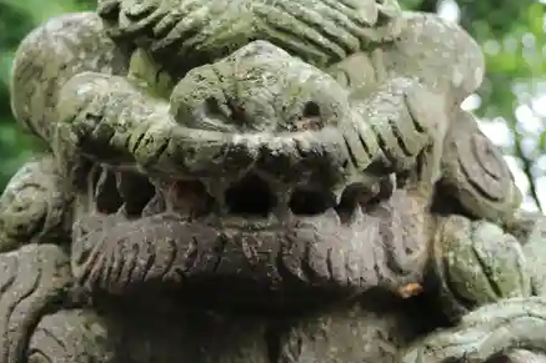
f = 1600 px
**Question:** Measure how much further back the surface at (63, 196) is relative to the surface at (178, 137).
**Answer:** About 0.7 feet

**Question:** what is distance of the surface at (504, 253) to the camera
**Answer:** About 4.0 feet

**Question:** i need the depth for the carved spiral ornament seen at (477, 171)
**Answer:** About 4.2 feet

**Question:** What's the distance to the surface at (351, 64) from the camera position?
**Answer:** About 4.0 feet

